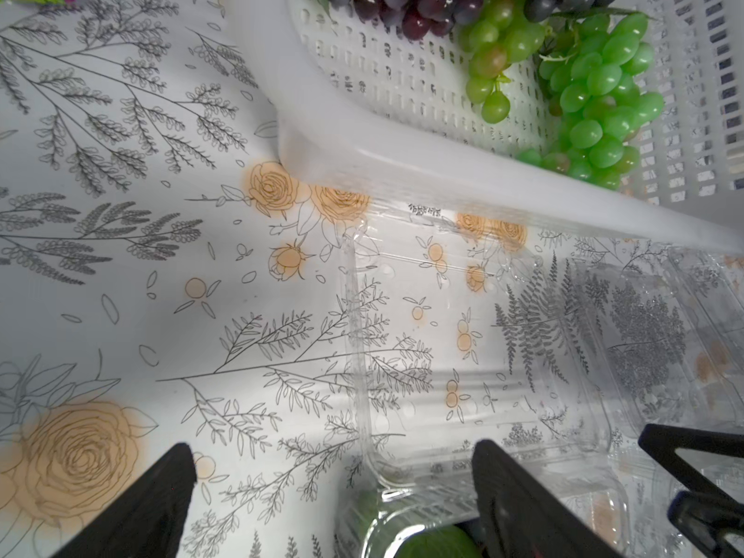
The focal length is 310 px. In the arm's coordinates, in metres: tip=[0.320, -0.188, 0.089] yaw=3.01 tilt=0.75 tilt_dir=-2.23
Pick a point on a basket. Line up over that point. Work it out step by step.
Basket: pixel (701, 181)
Spot straight below the gripper: (268, 405)
Gap right in the image ~ 0.292 m
Gap up in the image ~ 0.135 m
Image right, in the arm's axes = (cos(yaw), sin(yaw)) = (cos(3.01), sin(3.01)) = (-0.991, 0.131)
Image up, in the arm's axes = (-sin(yaw), cos(yaw)) = (-0.131, -0.991)
Move = gap right * image right + gap up * image up = 0.292 * (-0.991, 0.131) + 0.135 * (-0.131, -0.991) = (-0.307, -0.096) m
Target = tip + move = (0.320, -0.188) + (-0.307, -0.096) = (0.013, -0.284) m
Distance to move = sqrt((-0.307)**2 + (-0.096)**2) = 0.322 m
Lined up already (within 0.02 m)? 0.322 >= 0.02, so no
